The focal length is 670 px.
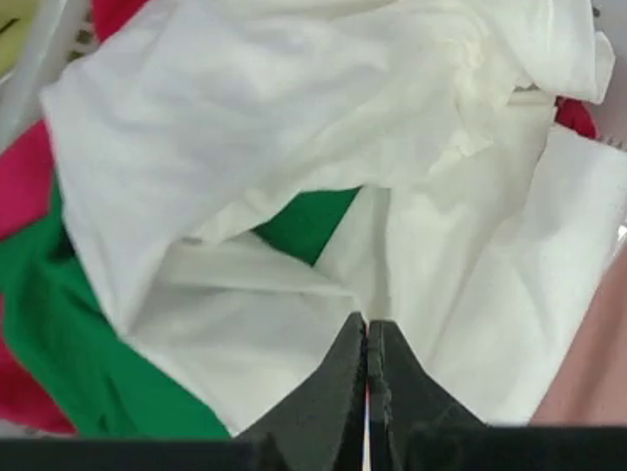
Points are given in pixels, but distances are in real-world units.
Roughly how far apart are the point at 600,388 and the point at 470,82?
0.608 feet

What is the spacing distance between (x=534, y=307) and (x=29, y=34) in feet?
0.84

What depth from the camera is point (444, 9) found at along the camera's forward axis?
0.791 ft

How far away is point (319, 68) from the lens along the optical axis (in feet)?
0.79

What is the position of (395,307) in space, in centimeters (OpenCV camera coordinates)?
(3.2, 2.8, 25.8)

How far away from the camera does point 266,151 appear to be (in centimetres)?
24.1

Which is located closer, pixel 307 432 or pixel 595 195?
pixel 307 432

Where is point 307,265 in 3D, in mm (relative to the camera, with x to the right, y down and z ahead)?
(-2, 12, 274)

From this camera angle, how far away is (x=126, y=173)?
251 mm

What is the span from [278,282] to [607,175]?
0.13m

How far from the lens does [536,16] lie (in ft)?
0.74

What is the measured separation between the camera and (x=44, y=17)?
31.8cm

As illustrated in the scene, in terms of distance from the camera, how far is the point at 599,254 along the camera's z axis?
0.23m

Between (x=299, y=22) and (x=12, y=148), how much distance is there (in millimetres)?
147

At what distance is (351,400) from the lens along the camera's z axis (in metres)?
0.09

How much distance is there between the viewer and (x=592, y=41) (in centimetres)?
22.1

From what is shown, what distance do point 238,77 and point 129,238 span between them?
7.0 cm

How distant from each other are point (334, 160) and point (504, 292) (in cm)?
8.0

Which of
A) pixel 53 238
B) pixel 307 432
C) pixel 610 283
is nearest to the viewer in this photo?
pixel 307 432

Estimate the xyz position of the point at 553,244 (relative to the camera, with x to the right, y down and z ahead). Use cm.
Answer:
(8.5, 0.3, 22.8)

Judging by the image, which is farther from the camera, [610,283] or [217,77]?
[610,283]

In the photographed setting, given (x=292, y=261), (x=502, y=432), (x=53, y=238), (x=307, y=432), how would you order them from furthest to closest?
(x=53, y=238)
(x=292, y=261)
(x=307, y=432)
(x=502, y=432)

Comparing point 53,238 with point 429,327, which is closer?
point 429,327
